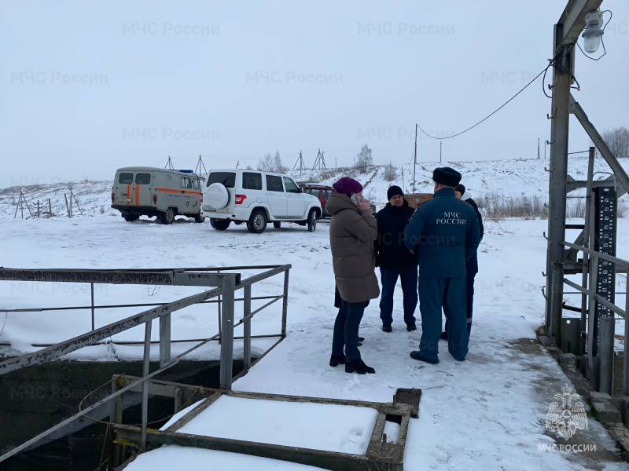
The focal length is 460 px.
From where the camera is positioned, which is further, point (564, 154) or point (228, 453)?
point (564, 154)

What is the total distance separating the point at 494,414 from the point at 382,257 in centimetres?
210

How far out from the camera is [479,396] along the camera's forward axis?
3.53 metres

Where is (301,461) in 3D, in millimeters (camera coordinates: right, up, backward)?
(-74, -1298, -2633)

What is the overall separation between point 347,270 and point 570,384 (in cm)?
205

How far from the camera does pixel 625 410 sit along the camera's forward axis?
10.7 feet

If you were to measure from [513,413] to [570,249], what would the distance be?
2.85 meters

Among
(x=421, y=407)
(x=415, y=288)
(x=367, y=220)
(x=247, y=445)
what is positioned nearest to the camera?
(x=247, y=445)

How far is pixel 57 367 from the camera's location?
5.58 metres

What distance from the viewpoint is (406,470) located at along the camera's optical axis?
8.33 feet

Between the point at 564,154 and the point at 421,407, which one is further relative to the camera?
the point at 564,154

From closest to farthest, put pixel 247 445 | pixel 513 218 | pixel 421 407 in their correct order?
1. pixel 247 445
2. pixel 421 407
3. pixel 513 218

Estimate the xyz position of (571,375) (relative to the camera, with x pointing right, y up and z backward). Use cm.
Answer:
(223, -122, -399)

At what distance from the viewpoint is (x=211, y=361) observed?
17.6 feet

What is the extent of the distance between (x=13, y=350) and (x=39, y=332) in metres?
0.42

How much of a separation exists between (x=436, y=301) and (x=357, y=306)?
802mm

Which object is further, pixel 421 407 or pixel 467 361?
pixel 467 361

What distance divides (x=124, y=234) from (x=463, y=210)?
11026 millimetres

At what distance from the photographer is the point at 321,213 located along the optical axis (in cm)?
1611

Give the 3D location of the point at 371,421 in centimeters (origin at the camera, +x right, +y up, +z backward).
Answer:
(38, -124, -306)

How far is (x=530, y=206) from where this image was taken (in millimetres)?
24688

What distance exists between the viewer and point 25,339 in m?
5.78

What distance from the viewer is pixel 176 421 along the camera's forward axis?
3039mm
